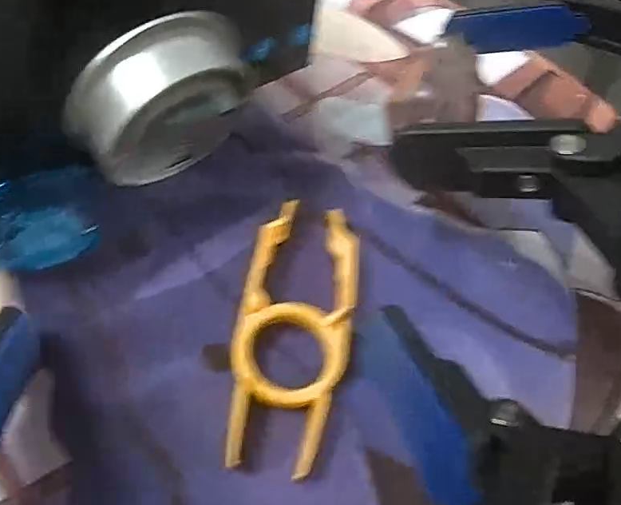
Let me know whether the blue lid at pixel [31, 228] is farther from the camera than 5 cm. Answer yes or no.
Yes
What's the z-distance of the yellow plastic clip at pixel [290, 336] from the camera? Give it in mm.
130
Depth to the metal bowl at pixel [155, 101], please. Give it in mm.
112
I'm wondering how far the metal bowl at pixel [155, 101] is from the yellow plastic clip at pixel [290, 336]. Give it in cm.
7.1
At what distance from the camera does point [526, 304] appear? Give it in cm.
15.0
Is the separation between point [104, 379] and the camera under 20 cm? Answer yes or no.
Yes
